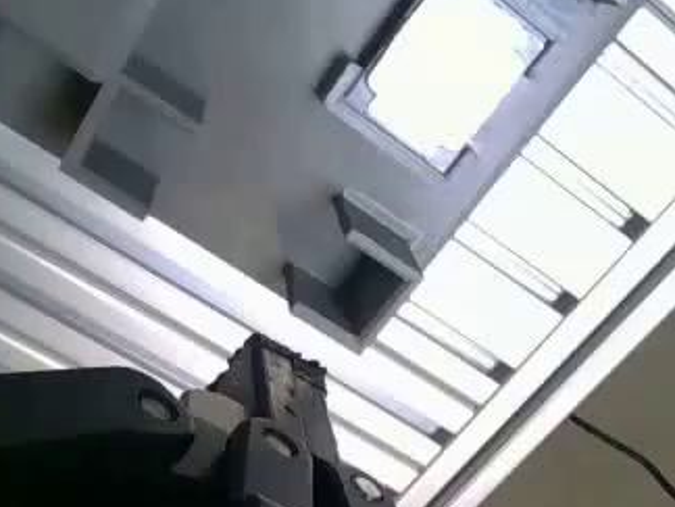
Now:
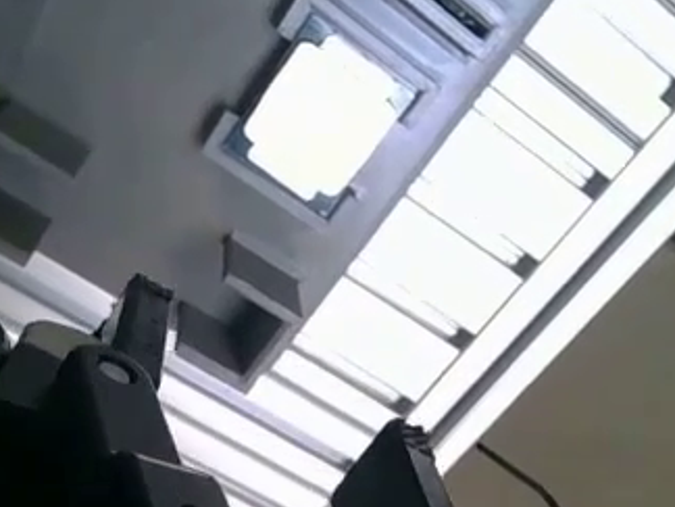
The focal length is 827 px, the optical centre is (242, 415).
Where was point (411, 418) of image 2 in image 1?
[507, 387]
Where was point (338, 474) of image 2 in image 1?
[430, 447]
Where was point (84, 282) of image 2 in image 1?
[186, 243]
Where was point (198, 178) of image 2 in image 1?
[316, 133]
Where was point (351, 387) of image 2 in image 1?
[449, 354]
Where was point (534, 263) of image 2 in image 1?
[644, 224]
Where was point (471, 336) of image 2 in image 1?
[575, 301]
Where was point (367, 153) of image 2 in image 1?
[491, 106]
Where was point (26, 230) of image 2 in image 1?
[136, 192]
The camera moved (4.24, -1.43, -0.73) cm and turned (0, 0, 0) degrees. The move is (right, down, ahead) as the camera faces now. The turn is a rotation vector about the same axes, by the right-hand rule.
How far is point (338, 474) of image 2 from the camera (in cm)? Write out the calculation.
Match in image 1: (430, 447)
Lens distortion: small
Without the rotation = (430, 447) rotated by (0, 0, 0) degrees = (430, 447)
Shift in x = 430 - 338 = 92 px
Pixels from centre = 430 - 242 = 188 px
Depth = (focal length · move right - pixels from centre · move ahead) / shift = (827 · 4.24 - 188 · (-0.73)) / 92 = (3506.48 - (-137.24)) / 92 = 3643.72 / 92 = 39.6 cm
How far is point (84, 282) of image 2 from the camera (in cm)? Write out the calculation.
Match in image 1: (186, 243)
Lens distortion: small
Without the rotation = (186, 243) rotated by (0, 0, 0) degrees = (186, 243)
Shift in x = 186 - 84 = 102 px
Pixels from centre = 186 - 242 = -56 px
Depth = (focal length · move right - pixels from centre · move ahead) / shift = (827 · 4.24 - (-56) · (-0.73)) / 102 = (3506.48 - 40.88) / 102 = 3465.6 / 102 = 34.0 cm
